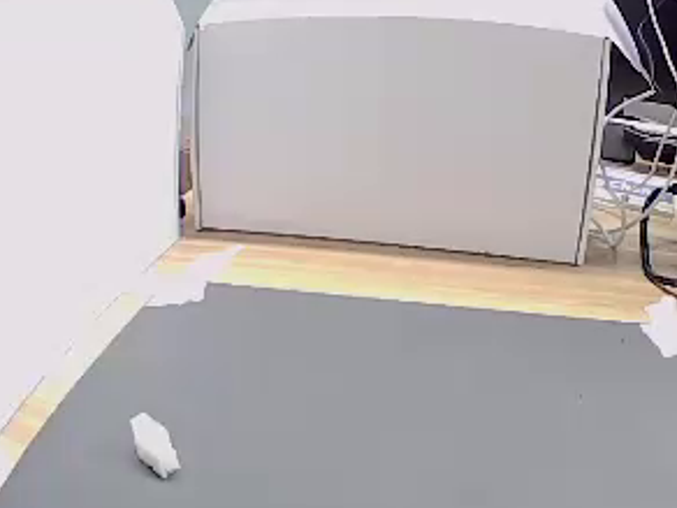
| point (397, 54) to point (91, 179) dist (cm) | 24.7 |
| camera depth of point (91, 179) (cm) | 41.7 |
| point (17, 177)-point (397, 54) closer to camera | point (17, 177) |
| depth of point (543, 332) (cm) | 40.7 |
